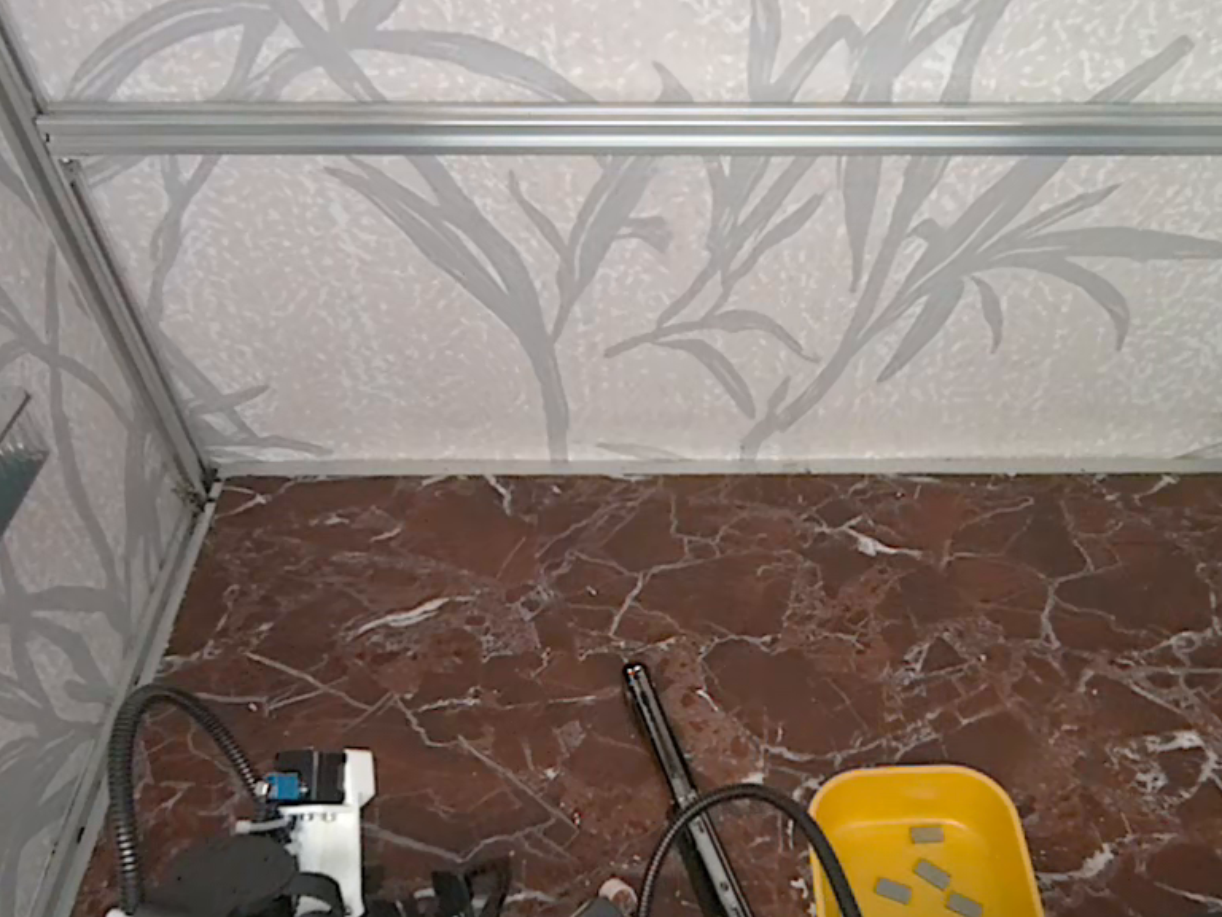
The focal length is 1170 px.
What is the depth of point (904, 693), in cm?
106.4
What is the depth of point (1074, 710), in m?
1.056
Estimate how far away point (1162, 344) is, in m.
1.173
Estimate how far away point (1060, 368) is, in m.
1.194
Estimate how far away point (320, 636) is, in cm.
110.4
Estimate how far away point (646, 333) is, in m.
1.154
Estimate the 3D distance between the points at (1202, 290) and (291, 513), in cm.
92.9
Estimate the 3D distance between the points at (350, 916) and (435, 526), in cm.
62.3
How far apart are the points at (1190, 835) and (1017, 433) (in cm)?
47.0
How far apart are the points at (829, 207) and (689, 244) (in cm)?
13.1
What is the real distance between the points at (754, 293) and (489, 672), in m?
0.437
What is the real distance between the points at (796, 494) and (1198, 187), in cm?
46.8
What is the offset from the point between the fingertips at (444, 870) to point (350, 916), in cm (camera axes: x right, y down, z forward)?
-2.8, -0.1, -10.1
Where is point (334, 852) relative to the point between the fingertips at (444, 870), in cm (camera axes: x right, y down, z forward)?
-3.9, -3.3, -9.4
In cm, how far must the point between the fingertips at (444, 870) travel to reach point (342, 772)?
12.0
